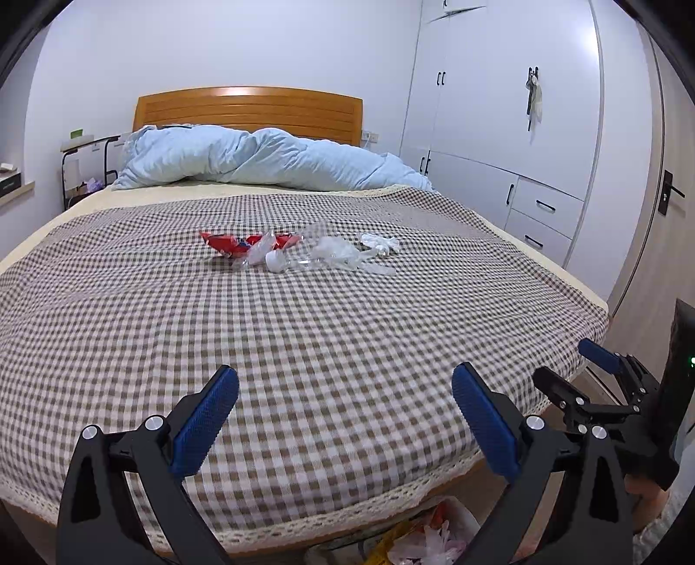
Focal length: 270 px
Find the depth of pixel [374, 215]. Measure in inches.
28.9 inches

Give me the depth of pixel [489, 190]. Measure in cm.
135.5 centimeters

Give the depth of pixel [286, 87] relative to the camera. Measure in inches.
58.9 inches

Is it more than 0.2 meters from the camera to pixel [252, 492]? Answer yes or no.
no

